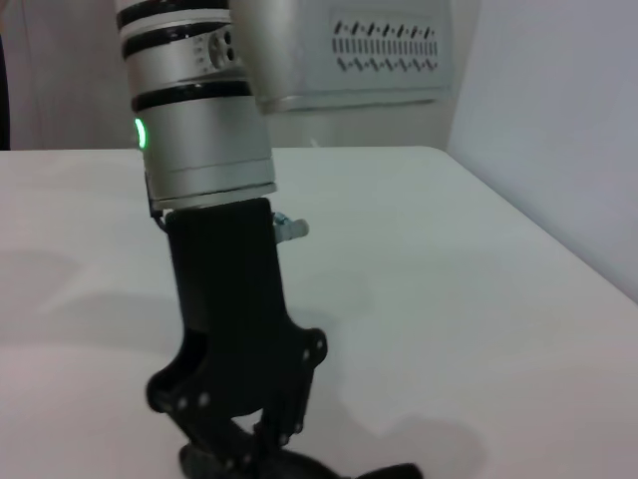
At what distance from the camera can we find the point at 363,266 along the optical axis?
1.785 feet

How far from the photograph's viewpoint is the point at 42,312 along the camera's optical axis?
43.8cm

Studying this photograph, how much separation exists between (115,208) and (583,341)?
1.422ft

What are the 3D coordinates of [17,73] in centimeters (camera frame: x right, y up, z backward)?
(-68.0, 37.0, -134.4)

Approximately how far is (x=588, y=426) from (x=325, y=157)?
457mm

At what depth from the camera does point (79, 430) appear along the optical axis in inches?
13.90

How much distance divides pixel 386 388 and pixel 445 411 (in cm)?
4.1

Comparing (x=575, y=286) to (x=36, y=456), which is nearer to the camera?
(x=36, y=456)

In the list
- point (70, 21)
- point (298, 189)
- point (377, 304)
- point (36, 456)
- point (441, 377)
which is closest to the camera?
point (36, 456)

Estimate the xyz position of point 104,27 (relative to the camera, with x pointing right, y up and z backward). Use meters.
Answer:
(-0.472, 0.456, -1.300)

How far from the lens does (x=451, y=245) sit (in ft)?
1.961

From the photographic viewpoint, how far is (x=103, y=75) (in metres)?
1.348

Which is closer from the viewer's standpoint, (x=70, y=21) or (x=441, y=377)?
(x=441, y=377)

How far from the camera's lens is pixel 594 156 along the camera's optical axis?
59.2 centimetres

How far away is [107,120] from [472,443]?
49.11 inches

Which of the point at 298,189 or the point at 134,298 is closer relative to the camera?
the point at 134,298

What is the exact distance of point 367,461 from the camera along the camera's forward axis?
35.7 cm

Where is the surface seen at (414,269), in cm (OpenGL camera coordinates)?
(8.1, -2.6, -55.2)

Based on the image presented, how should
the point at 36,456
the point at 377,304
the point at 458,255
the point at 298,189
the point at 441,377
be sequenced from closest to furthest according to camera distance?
the point at 36,456 → the point at 441,377 → the point at 377,304 → the point at 458,255 → the point at 298,189

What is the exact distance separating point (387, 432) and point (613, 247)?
1.071ft

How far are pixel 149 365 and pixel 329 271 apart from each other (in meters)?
0.183

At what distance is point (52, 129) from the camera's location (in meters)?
1.410

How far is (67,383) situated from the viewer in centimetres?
38.3
